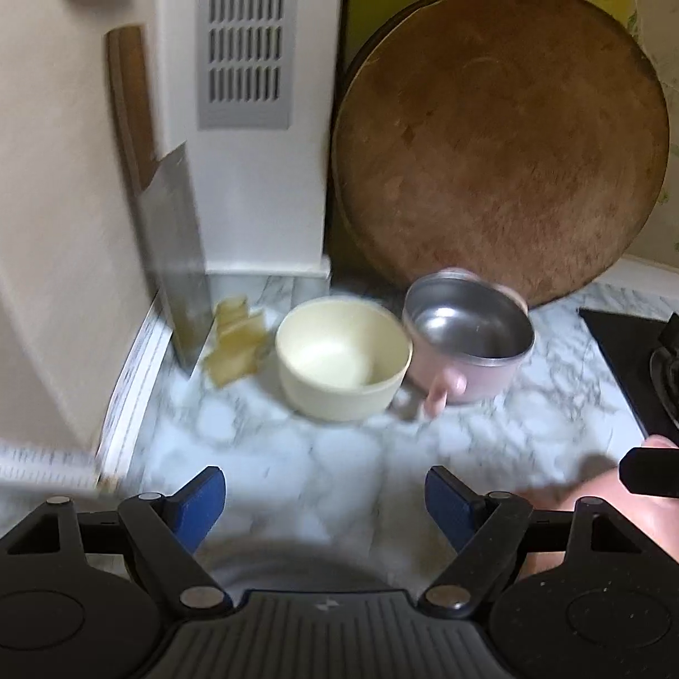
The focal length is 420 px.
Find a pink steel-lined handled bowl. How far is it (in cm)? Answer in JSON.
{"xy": [468, 342], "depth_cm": 40.4}
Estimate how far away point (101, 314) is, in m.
0.243
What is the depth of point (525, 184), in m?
0.348
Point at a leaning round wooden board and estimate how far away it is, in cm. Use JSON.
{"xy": [499, 151], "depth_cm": 32.2}
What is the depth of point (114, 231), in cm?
24.6
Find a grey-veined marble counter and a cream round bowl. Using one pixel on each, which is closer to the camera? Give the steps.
Grey-veined marble counter: at (331, 460), depth ≈ 33.3 cm
Cream round bowl: at (342, 358), depth ≈ 41.1 cm
Comparison: 33.3 < 41.1
Closer: grey-veined marble counter
